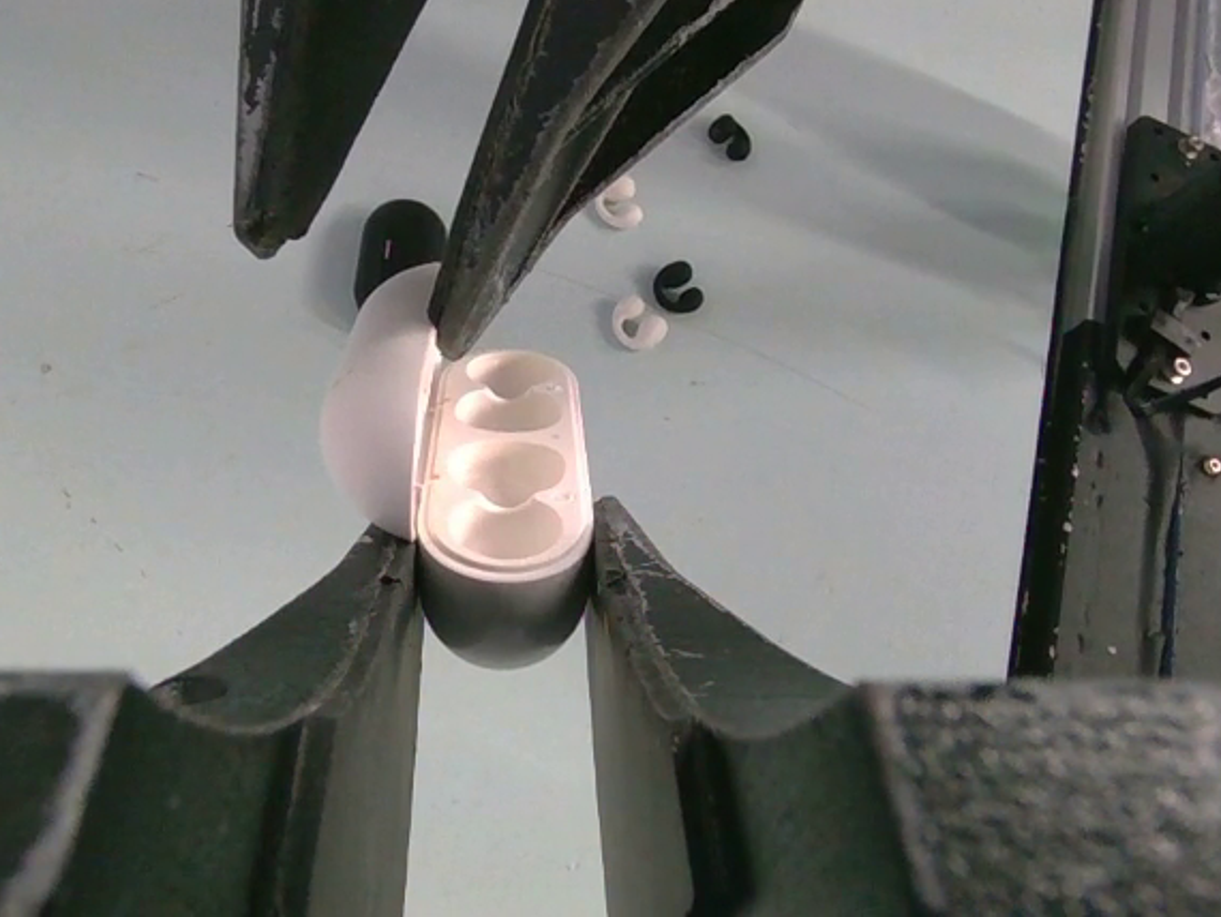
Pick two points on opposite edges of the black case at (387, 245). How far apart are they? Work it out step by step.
True size ≈ 4.3 cm
Endpoints: (358, 263), (437, 216)
Size in the image = sqrt((437 - 358)^2 + (263 - 216)^2) = 92 px
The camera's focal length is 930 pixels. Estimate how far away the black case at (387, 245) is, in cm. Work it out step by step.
Distance from the camera = focal length * true size / size in the image = 930 * 4.3 / 92 = 43.5 cm
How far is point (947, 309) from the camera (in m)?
0.505
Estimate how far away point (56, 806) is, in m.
0.034
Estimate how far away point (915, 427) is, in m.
0.471
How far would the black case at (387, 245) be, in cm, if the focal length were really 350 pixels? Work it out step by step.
Distance from the camera = focal length * true size / size in the image = 350 * 4.3 / 92 = 16.4 cm
